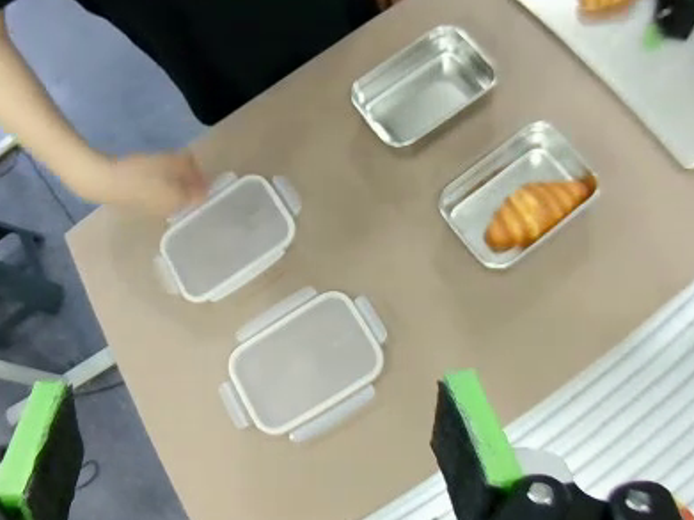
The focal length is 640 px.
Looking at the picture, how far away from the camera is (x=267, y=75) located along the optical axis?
98.4 cm

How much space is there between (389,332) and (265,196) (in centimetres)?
26.4

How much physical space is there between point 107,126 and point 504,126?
1670 mm

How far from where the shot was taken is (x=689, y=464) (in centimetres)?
80.1

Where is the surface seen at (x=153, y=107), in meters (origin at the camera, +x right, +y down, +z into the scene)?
(-0.660, -0.525, 2.102)

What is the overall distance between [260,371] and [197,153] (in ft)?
1.145

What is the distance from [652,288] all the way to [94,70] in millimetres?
2121

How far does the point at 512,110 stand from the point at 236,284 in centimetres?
45.0

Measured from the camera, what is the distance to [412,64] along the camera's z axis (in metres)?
0.893

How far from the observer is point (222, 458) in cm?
80.7

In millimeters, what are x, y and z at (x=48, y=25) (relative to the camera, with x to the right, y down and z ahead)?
(-1238, -984, 2376)

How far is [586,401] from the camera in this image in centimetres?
85.8

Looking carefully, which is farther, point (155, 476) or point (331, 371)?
point (155, 476)

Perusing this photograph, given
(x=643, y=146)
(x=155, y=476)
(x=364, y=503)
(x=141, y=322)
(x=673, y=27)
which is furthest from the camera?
(x=155, y=476)

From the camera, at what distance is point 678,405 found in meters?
0.826

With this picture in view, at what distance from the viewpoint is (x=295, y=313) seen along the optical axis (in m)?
0.844

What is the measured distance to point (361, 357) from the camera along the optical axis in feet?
2.662

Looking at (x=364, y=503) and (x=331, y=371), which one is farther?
(x=331, y=371)

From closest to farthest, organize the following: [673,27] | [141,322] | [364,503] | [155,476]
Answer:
[673,27]
[364,503]
[141,322]
[155,476]

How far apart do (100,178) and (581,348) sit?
2.084ft

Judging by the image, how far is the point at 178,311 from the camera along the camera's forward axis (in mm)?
881

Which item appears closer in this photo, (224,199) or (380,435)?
(380,435)

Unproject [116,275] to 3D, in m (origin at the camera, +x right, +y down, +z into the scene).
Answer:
(-0.341, 0.027, 0.916)
